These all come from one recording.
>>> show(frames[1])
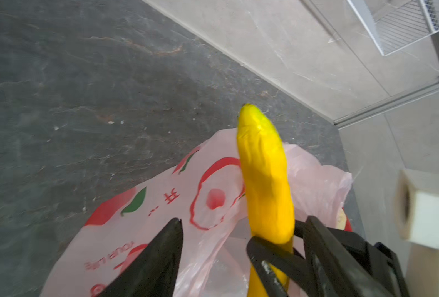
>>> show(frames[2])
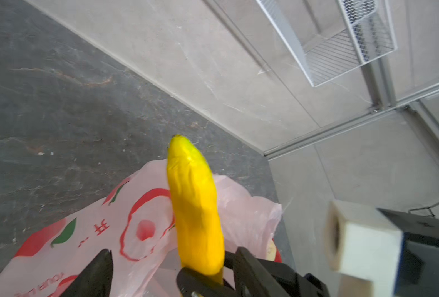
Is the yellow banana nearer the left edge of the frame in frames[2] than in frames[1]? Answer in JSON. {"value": "yes"}
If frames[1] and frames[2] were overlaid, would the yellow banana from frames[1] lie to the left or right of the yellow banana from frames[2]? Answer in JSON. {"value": "right"}
